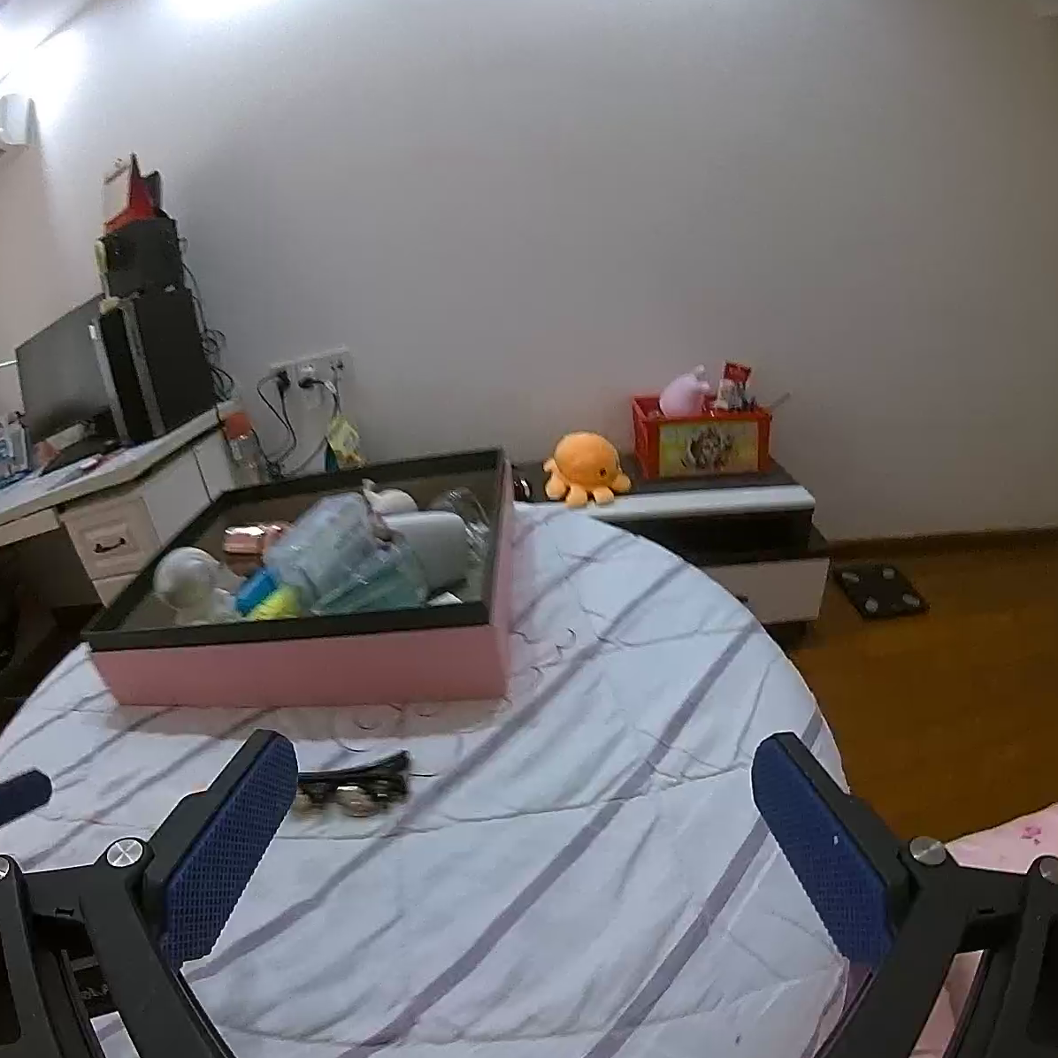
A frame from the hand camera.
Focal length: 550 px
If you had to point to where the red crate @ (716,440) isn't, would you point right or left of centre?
Left.

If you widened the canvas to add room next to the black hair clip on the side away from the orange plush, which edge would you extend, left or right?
Left.

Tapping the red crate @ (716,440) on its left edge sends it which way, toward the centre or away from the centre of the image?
Away from the centre.

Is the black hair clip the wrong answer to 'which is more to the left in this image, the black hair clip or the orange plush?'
No.

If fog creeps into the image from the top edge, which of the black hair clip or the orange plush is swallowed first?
The orange plush.

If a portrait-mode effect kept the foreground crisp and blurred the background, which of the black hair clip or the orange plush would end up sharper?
The black hair clip.

